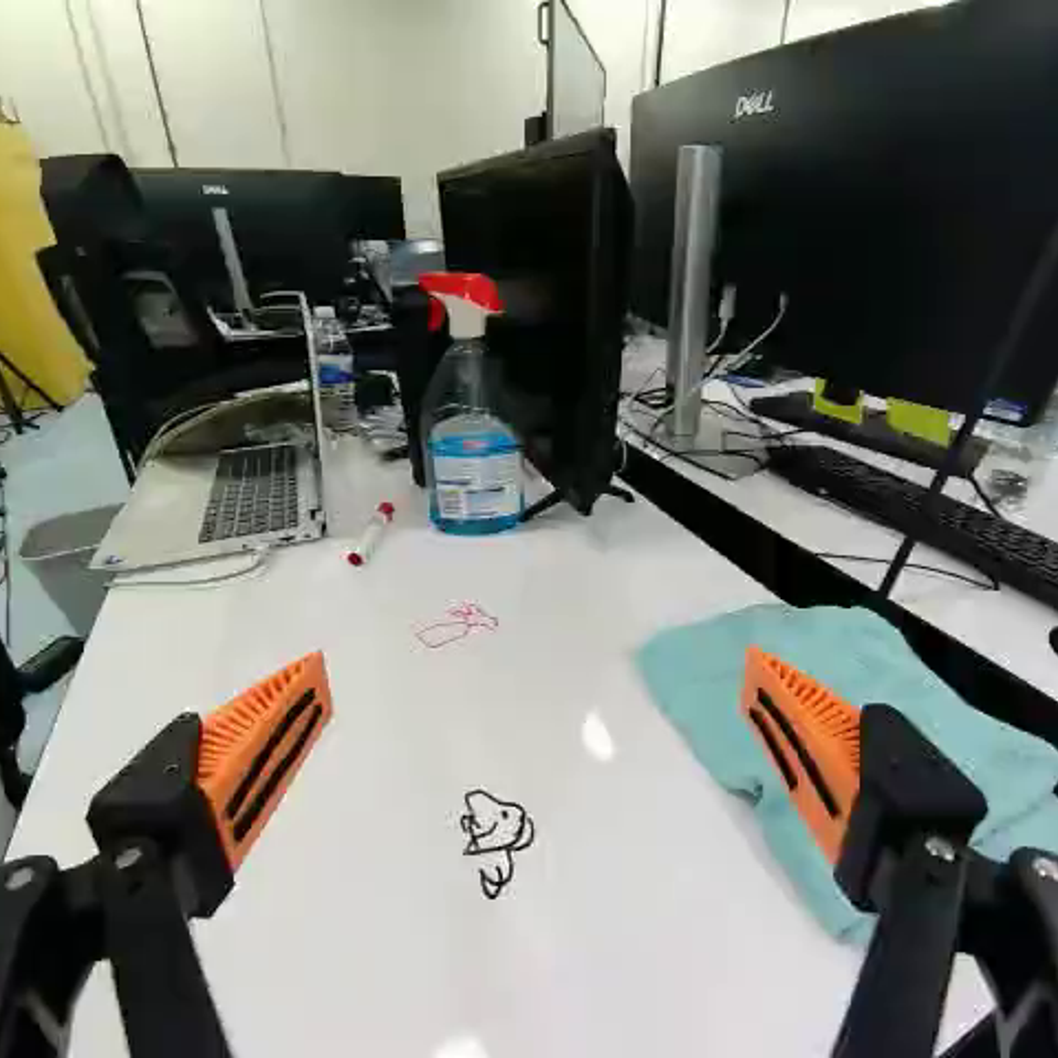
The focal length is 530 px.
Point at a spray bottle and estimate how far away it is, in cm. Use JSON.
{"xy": [468, 446], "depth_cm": 55.4}
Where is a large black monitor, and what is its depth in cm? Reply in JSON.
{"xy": [538, 219], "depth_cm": 50.9}
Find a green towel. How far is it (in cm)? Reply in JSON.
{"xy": [851, 651], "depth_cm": 41.6}
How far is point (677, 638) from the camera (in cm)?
43.3
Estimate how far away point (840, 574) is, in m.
0.542
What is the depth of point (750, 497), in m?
0.686
